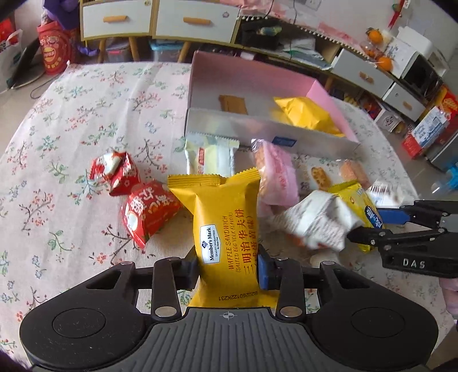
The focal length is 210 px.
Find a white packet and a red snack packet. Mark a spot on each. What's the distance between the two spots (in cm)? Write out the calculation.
White packet: pixel (209, 154), depth ≈ 23.9 cm
Red snack packet: pixel (151, 204), depth ≈ 16.9 cm
Difference in the image plane ≈ 6.9 cm
Depth difference = 23.9 − 16.9 = 7.0 cm
Total distance = √(difference in the image plane² + depth difference²) = √(6.9² + 7.0²) = 9.8 cm
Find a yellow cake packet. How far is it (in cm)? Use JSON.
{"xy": [350, 191], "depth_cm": 22.1}
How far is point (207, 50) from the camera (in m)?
0.894
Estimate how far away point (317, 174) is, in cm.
25.9
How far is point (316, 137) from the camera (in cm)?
26.2
